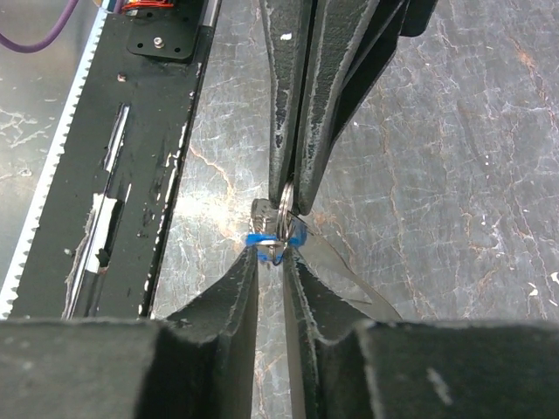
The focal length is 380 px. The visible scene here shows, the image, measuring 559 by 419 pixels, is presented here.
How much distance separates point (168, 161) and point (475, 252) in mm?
297

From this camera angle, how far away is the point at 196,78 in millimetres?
389

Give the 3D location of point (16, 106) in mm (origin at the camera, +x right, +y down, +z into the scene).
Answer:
(-267, -105, 377)

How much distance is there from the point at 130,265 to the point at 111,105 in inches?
6.51

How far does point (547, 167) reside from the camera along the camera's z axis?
1.197 ft

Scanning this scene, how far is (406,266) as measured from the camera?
0.337 m

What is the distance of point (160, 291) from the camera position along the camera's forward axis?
12.98 inches

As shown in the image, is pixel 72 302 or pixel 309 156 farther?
pixel 72 302

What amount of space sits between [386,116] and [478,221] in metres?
0.132

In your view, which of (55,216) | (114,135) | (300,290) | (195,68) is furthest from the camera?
(195,68)

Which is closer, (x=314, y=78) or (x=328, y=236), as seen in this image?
(x=314, y=78)

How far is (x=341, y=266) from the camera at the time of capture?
33.6 cm

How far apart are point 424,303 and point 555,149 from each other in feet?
0.676

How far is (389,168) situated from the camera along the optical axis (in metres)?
0.363

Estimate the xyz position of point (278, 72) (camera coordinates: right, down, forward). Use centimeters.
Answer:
(0.0, -3.8, 10.5)

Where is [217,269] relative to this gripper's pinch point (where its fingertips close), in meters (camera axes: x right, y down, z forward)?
(-0.051, 0.036, 0.186)

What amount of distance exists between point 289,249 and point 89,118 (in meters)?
0.322

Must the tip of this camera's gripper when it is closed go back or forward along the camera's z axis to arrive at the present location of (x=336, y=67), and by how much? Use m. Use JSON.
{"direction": "back", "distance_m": 0.048}

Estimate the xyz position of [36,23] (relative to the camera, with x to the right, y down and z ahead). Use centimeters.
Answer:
(-26.7, -20.5, 40.7)

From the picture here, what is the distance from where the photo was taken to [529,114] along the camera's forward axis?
38.1cm

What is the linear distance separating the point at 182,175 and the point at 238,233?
79 mm

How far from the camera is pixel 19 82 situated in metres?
0.384

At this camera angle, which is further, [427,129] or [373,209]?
[427,129]

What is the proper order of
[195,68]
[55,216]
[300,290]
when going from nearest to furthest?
[300,290] → [55,216] → [195,68]

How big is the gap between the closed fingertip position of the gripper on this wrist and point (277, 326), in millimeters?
191

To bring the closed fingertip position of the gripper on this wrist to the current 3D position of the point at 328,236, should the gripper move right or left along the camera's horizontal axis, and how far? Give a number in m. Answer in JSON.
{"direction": "right", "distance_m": 0.049}

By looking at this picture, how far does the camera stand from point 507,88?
1.278 ft
